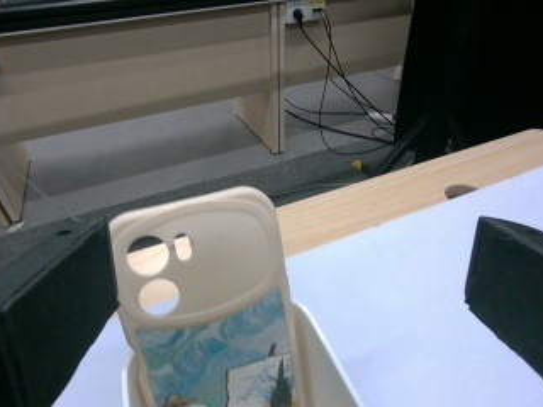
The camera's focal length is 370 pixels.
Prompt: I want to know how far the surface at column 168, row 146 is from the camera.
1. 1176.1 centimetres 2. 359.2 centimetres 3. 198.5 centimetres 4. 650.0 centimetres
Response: 3

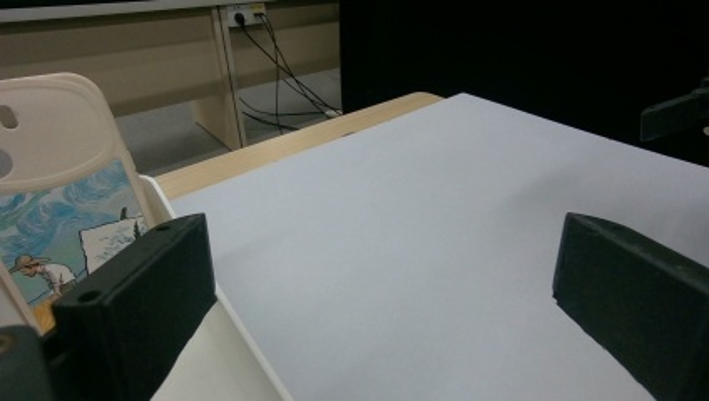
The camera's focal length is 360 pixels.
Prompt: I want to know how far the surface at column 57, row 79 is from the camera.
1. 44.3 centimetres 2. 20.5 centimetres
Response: 2

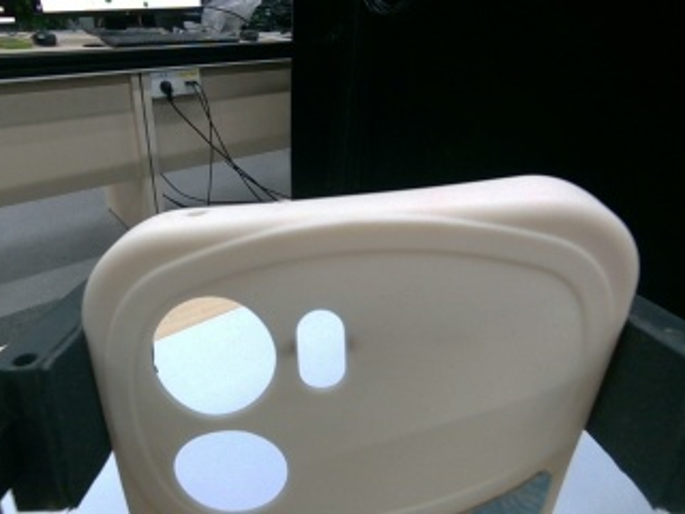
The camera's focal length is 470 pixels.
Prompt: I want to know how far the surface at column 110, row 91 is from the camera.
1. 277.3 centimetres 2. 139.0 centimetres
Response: 2

